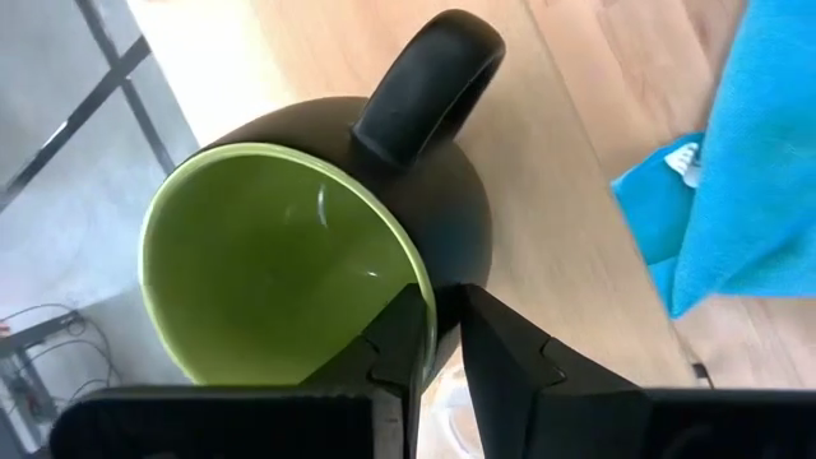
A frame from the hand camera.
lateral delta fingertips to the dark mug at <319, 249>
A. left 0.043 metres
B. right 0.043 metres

A.

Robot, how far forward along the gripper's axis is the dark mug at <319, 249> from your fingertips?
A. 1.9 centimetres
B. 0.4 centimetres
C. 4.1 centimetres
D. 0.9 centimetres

C.

